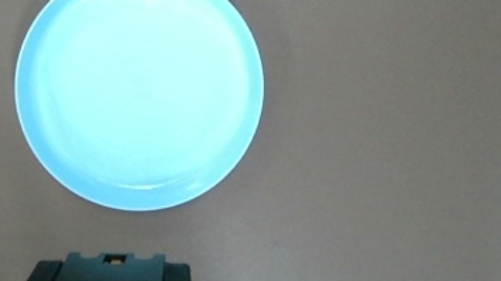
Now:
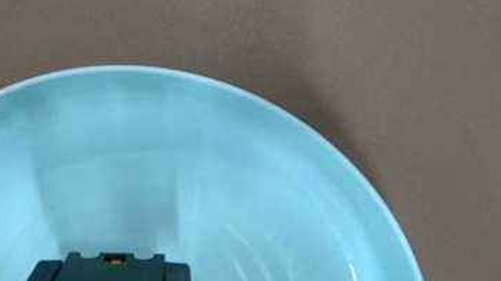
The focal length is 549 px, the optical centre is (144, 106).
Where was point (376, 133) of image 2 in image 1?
out of view
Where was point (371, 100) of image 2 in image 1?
out of view
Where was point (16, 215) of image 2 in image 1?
[82, 40]
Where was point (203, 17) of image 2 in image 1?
out of view
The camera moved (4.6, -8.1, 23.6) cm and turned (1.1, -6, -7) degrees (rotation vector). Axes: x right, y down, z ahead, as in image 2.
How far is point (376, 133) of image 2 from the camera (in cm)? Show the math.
Match in image 1: out of view, so can't triangulate
Depth: about 17.4 cm
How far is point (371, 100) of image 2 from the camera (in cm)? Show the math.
Match in image 1: out of view, so can't triangulate
Depth: about 17.2 cm
